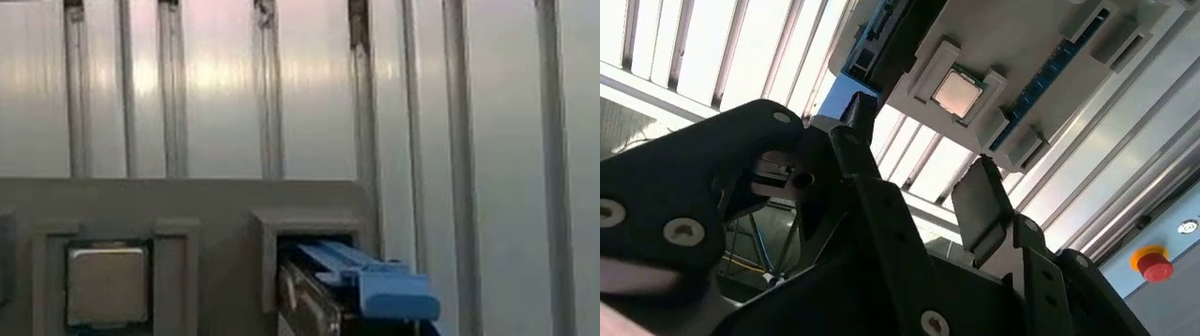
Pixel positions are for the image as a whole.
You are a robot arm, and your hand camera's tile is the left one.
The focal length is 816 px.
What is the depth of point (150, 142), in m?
0.340
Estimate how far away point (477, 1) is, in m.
0.345
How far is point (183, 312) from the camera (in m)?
0.322
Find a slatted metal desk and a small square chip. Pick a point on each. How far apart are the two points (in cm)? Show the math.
Slatted metal desk: pixel (598, 267), depth ≈ 34.3 cm
Small square chip: pixel (107, 283), depth ≈ 32.0 cm
Difference across the image ≈ 20.5 cm
Depth difference = 34.3 − 32.0 = 2.3 cm
Straight-line distance = √(difference across the image² + depth difference²) = √(20.5² + 2.3²) = 20.6 cm
